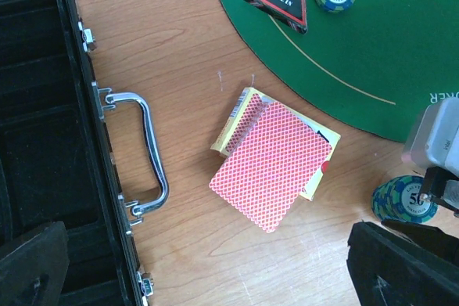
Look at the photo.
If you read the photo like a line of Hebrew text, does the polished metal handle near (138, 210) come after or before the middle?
After.
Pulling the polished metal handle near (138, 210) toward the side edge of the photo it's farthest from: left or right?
Right.
